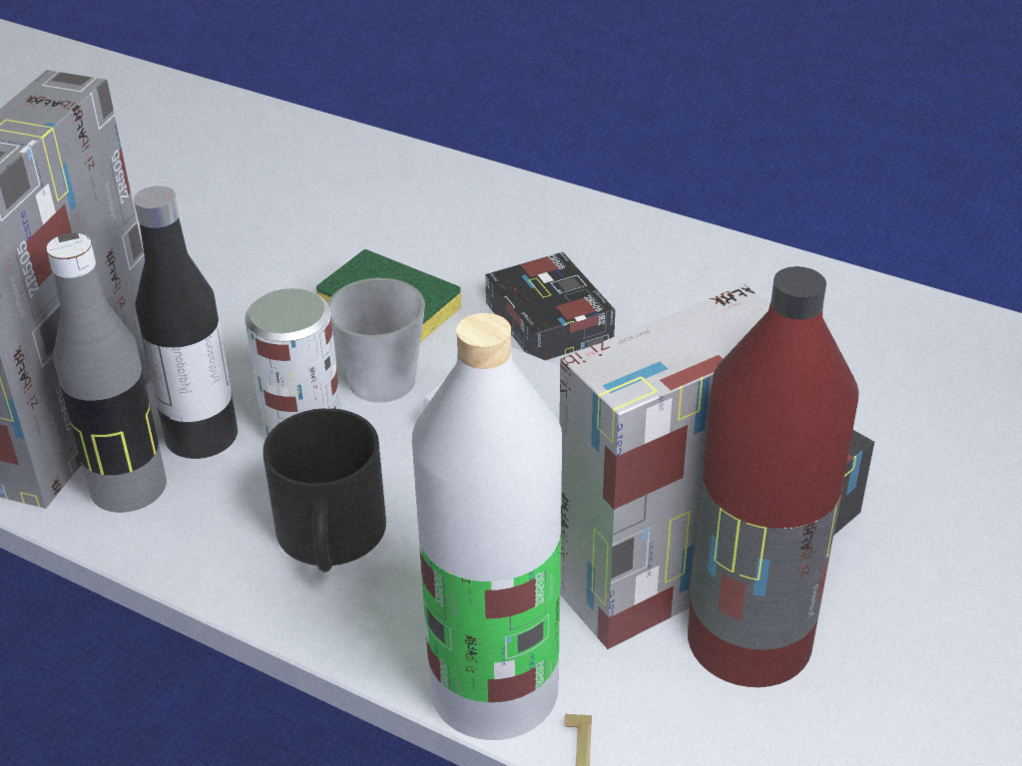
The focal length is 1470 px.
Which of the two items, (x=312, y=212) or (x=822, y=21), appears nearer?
(x=312, y=212)

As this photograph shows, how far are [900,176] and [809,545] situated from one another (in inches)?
81.85

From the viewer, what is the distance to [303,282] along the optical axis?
137.5 centimetres

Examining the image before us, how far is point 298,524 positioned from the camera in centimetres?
107.4

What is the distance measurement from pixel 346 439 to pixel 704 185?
1.840m

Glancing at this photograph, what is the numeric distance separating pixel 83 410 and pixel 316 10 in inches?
99.70

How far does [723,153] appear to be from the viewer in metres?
2.932

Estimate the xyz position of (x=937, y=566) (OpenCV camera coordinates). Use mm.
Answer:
(317, 136, 1091)

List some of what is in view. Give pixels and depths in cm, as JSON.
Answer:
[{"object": "box", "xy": [550, 306], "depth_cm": 128.6}]

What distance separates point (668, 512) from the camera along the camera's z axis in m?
0.978

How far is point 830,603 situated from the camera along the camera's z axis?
1064 mm

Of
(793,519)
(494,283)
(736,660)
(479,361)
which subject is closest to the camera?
(479,361)

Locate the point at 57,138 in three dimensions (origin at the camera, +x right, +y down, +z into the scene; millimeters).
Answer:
(-329, -177, 1064)

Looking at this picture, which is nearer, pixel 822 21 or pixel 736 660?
pixel 736 660

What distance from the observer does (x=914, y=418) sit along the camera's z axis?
1218 mm

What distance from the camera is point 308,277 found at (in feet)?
4.531

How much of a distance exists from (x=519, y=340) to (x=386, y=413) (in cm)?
14.3

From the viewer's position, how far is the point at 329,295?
4.345 ft
